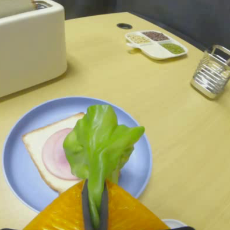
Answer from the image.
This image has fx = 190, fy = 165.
Estimate the distance between the camera and point (173, 29). -> 68 cm
dist point (202, 88) to point (173, 29)? -> 43 cm
Tell me the distance from the viewpoint to point (170, 181). -> 27 cm
Point (202, 88) vs point (223, 11): is the first one nearer the camera? (Y/N) -> Y
Which is farther out, point (3, 37) or point (202, 22)? -> Point (202, 22)
Range to point (78, 34)? -> 53 cm
Give an estimate of the distance between point (170, 181) and point (3, 37). -> 36 cm
Kindly provide the distance between point (223, 11) and point (202, 22). -> 11 cm
